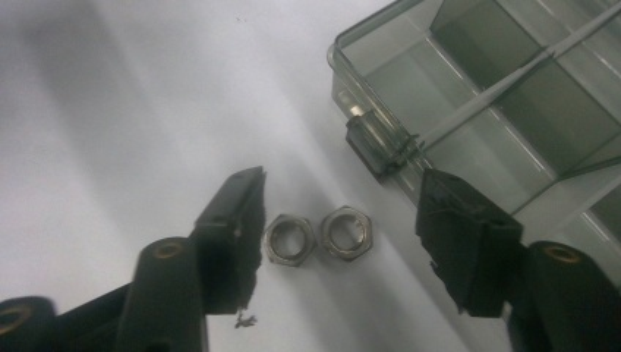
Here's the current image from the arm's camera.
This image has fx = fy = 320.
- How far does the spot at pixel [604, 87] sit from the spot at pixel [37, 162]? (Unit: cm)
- Approximately 27.8 cm.
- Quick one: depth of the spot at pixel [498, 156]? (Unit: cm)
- Approximately 14.9 cm.
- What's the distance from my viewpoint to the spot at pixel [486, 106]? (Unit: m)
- Approximately 0.148 m.
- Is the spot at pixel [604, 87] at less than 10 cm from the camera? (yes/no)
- No.
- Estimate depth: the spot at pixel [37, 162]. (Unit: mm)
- Approximately 151 mm.
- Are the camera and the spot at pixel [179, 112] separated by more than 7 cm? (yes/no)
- Yes.
